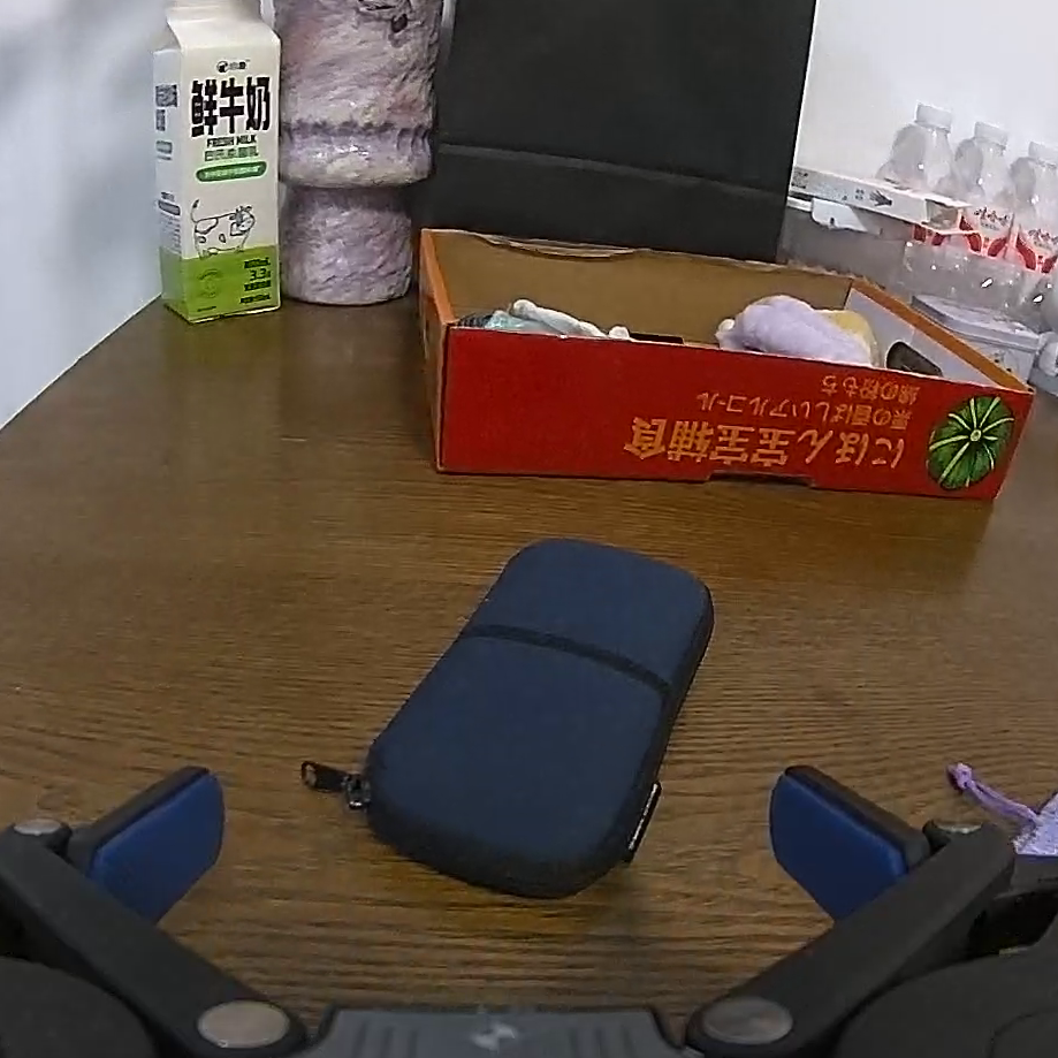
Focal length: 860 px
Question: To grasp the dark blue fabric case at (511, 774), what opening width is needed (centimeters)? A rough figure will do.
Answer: Around 7 cm across.

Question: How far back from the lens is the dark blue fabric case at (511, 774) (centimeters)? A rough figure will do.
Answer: It's roughly 21 cm from the lens.

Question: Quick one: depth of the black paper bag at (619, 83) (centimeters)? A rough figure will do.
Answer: Around 53 cm.

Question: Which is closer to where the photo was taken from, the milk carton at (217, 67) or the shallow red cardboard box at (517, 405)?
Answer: The closer one is the shallow red cardboard box.

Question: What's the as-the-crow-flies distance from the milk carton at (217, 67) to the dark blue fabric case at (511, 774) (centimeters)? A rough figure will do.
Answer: It comes to 50 cm.

